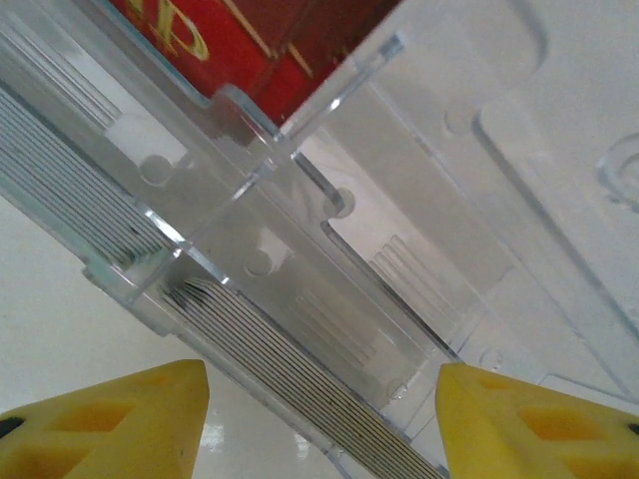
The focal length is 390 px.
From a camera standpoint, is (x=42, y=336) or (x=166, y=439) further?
(x=42, y=336)

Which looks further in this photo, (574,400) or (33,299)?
(33,299)

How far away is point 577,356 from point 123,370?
0.166m

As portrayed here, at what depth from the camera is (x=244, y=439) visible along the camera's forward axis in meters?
0.142

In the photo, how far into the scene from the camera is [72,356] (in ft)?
0.409

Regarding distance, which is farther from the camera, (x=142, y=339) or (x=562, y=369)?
(x=562, y=369)

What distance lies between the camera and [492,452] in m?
0.066

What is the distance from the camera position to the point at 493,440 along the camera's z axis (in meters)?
0.065

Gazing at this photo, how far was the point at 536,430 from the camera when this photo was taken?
0.072 metres

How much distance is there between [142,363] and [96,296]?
0.087ft

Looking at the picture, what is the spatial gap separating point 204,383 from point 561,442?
2.82 inches

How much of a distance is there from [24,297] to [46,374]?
0.026 m

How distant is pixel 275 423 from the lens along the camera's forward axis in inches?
5.67

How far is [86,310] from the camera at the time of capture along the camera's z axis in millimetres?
124

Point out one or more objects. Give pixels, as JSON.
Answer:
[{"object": "clear tray", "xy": [329, 230]}]

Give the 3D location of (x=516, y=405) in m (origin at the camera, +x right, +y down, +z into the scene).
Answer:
(0.036, 0.030, 0.070)

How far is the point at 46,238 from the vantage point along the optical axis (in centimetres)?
11.9

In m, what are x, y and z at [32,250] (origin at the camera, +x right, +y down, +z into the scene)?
(-0.087, 0.003, 0.118)
